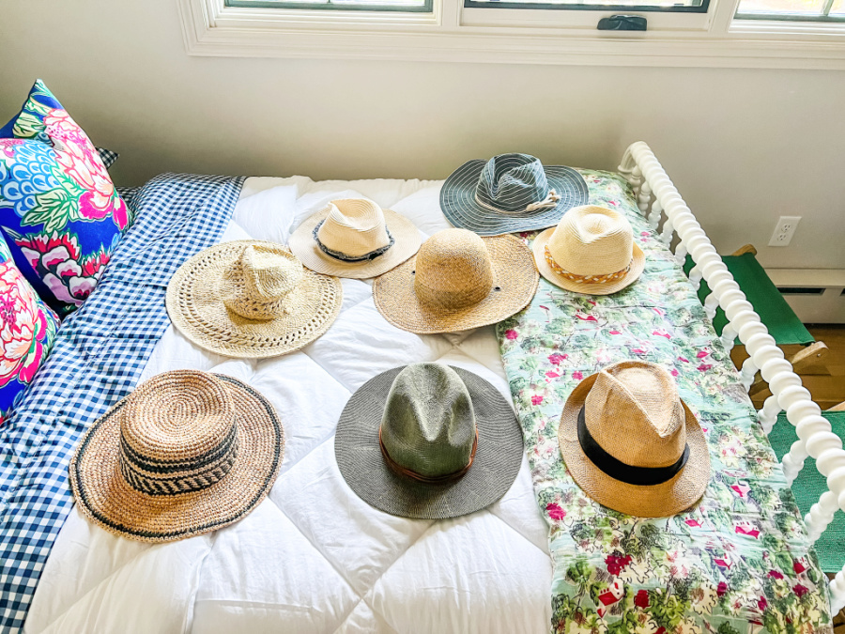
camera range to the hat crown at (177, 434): 1.39 m.
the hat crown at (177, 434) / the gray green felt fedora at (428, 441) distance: 0.41 m.
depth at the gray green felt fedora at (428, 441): 1.39 m.
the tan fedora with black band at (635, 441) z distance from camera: 1.38 m.
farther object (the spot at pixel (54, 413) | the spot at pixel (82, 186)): The spot at pixel (82, 186).
